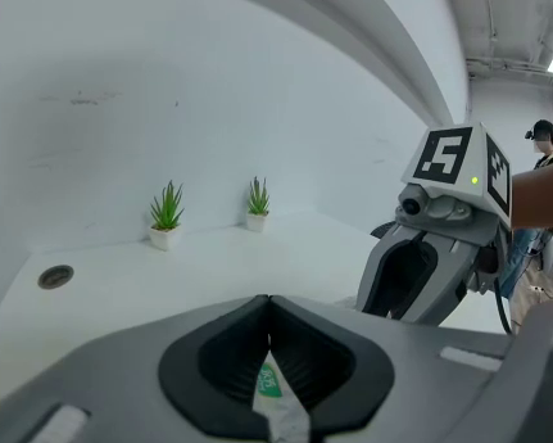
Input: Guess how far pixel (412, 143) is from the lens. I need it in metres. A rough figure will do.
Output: About 1.14 metres
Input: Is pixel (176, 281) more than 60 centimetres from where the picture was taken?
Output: No
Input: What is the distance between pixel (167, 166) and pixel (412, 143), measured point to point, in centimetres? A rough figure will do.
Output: About 148 centimetres
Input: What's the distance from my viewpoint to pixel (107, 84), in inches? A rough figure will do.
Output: About 9 inches
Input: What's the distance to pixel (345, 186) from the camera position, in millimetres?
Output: About 766 millimetres
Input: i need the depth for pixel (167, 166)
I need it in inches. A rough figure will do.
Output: About 14 inches
